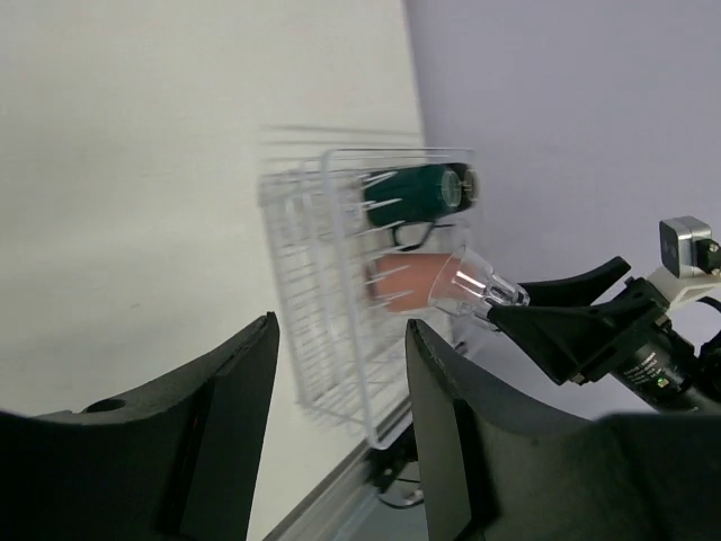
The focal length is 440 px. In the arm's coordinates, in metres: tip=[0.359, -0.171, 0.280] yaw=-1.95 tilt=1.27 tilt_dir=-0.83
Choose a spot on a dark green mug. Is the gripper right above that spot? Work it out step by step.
Dark green mug: at (416, 192)
Spot straight below the gripper: (34, 328)
Gap right in the image ~ 0.366 m
Gap up in the image ~ 0.184 m
Image right, in the arm's axes = (cos(yaw), sin(yaw)) = (cos(-1.95), sin(-1.95)) = (-0.370, -0.929)
Image up, in the arm's axes = (-sin(yaw), cos(yaw)) = (0.929, -0.370)
Move = gap right * image right + gap up * image up = 0.366 * (-0.370, -0.929) + 0.184 * (0.929, -0.370) = (0.036, -0.408) m
Goal = tip + move = (0.359, -0.171) + (0.036, -0.408) = (0.395, -0.579) m
Length of the move = sqrt(0.036**2 + (-0.408)**2) = 0.410 m
Lined up (within 0.02 m)? 0.410 >= 0.02, so no
